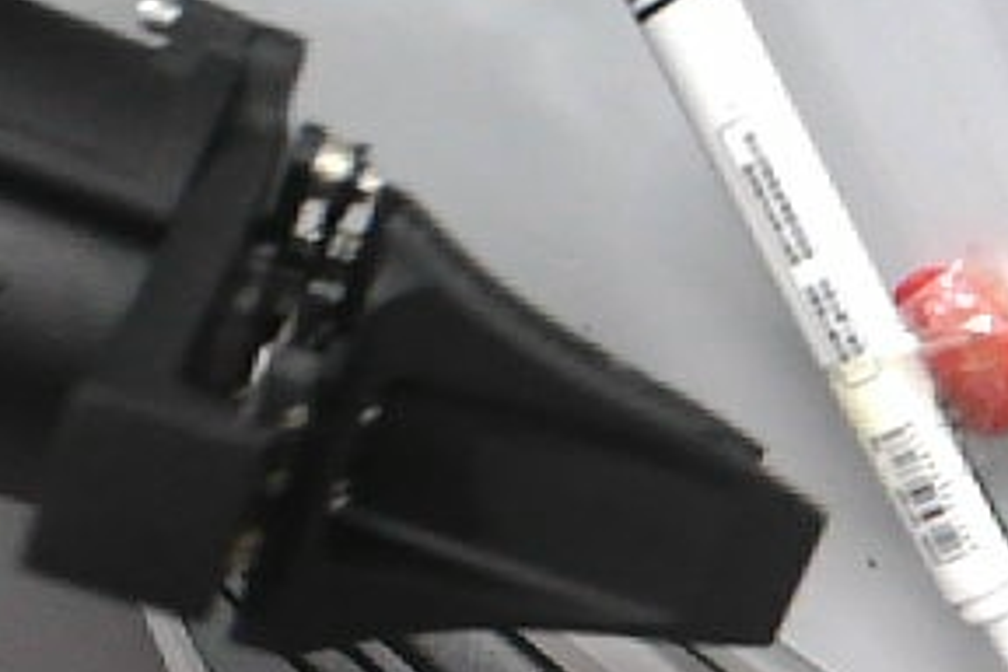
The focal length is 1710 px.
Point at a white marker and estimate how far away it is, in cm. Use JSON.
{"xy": [691, 8], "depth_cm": 26.0}
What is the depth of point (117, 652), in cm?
108.1
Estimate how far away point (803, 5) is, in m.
0.28
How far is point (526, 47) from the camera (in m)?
0.35
